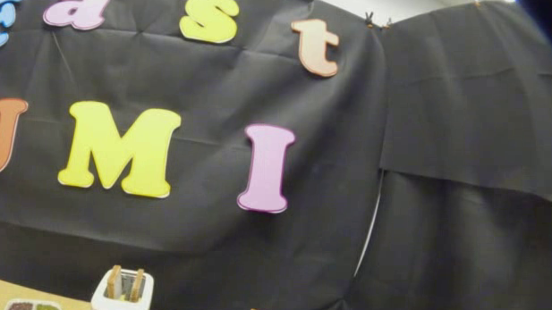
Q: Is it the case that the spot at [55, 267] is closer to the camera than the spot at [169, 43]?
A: yes
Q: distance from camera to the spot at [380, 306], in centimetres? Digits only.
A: 84.1
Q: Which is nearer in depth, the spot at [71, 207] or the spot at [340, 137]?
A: spot at [71, 207]
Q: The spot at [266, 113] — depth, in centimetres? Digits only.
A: 95.3
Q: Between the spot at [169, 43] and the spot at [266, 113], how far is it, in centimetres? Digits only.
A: 41.2
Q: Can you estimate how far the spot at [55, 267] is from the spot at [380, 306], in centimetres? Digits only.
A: 111.8
